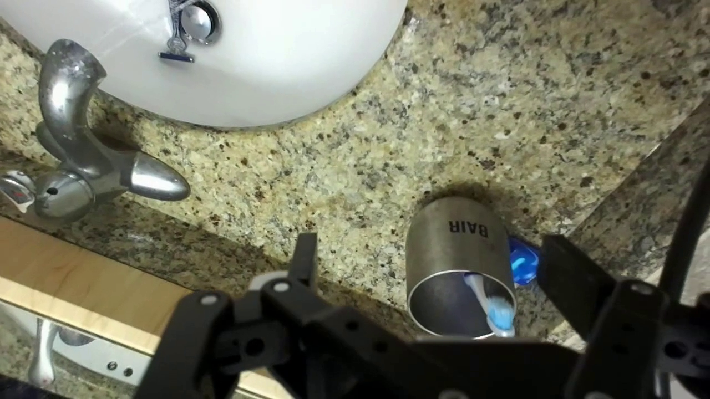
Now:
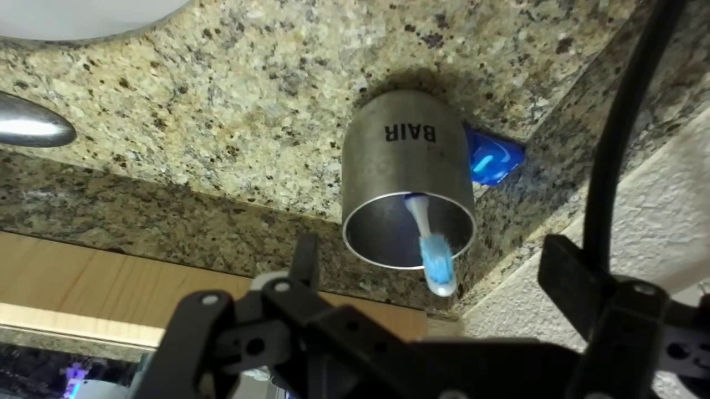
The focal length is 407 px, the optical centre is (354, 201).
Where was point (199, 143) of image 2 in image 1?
[285, 215]
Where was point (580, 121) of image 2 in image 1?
[598, 239]
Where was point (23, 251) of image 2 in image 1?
[131, 280]
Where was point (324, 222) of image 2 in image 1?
[369, 298]
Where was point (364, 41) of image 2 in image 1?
[435, 158]
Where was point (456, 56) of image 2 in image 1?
[503, 177]
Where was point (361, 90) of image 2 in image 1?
[426, 192]
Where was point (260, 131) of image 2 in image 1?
[337, 212]
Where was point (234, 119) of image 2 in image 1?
[319, 200]
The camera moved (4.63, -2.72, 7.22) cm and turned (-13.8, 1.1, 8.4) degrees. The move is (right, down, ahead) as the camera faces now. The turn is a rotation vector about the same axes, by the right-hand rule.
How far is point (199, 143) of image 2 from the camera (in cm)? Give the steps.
Match in image 1: (285, 215)
Lens distortion: small
Without the rotation = (285, 215) rotated by (13.8, -1.1, -8.4) degrees = (271, 127)
Shift in x = 271 - 199 = 72 px
Pixels from centre = 271 - 354 = -83 px
Depth = (focal length * move right - pixels from centre * move ahead) / shift = (407 * 4.63 - (-83) * 7.22) / 72 = (1884.41 - (-599.26)) / 72 = 2483.67 / 72 = 34.5 cm
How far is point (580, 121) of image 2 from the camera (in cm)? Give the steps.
Match in image 1: (598, 239)
Lens distortion: small
Without the rotation = (598, 239) rotated by (13.8, -1.1, -8.4) degrees = (587, 105)
Shift in y = 105 - 121 = -16 px
Pixels from centre = 105 - 201 = -96 px
Depth = (focal length * move down - pixels from centre * move ahead) / shift = (407 * (-2.72) - (-96) * 7.22) / (-16) = (-1107.04 - (-693.12)) / (-16) = -413.92 / (-16) = 25.9 cm
